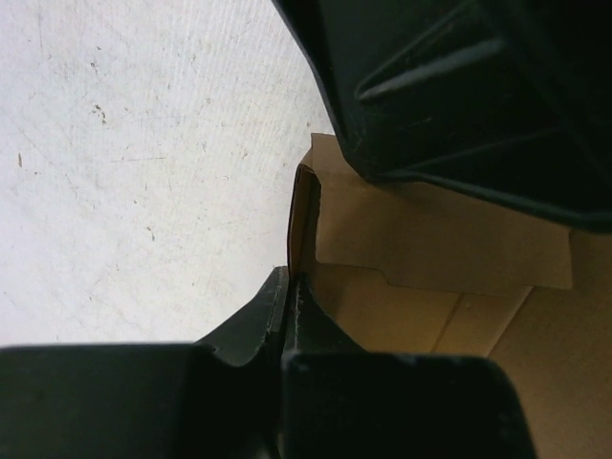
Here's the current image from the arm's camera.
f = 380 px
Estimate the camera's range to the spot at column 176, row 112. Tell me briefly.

It's about 0.195 m away.

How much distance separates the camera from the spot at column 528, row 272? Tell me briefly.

About 0.118 m from the camera.

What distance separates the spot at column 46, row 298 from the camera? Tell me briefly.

Its depth is about 0.364 m.

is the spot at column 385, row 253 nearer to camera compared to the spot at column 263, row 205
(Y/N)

Y

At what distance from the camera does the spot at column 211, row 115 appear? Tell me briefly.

That's 0.186 m.

